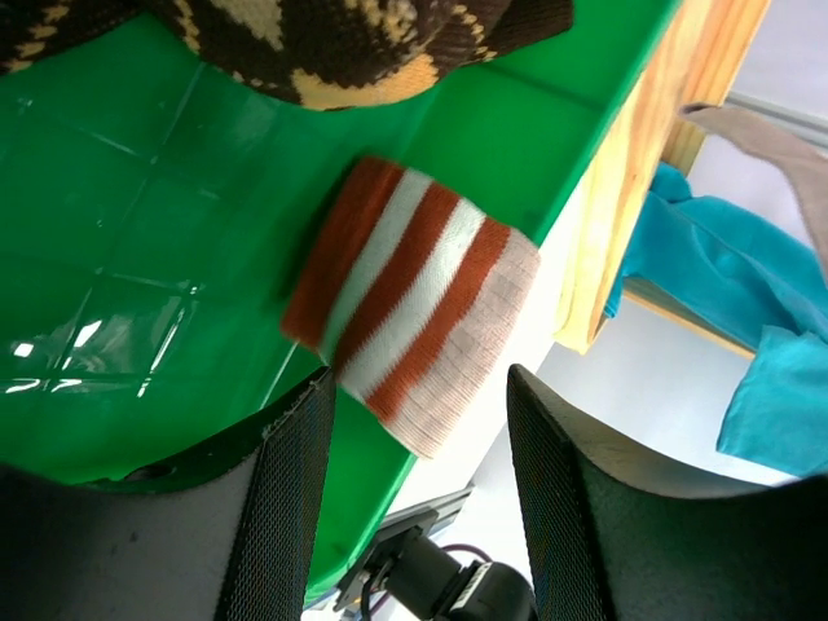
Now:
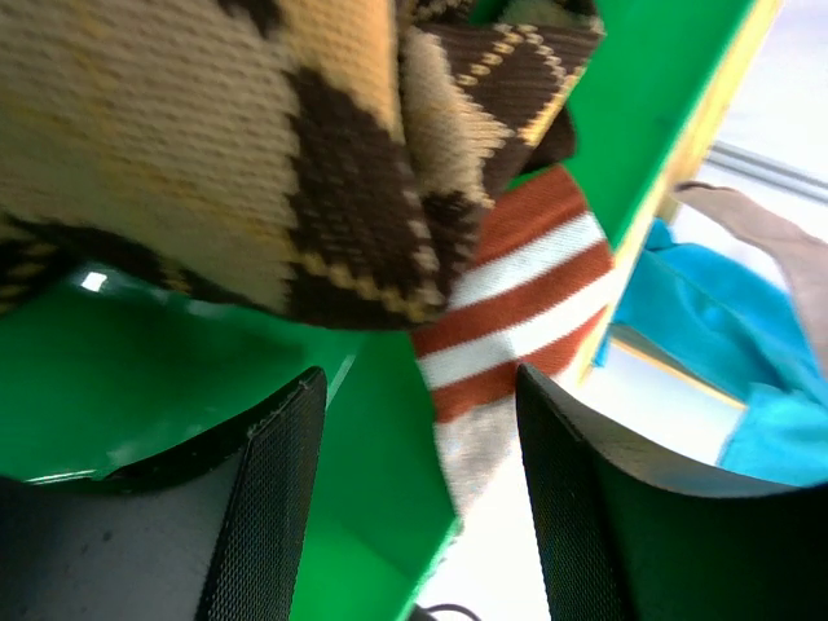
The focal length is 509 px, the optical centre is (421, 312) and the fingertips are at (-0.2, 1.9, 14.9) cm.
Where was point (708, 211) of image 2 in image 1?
[717, 129]
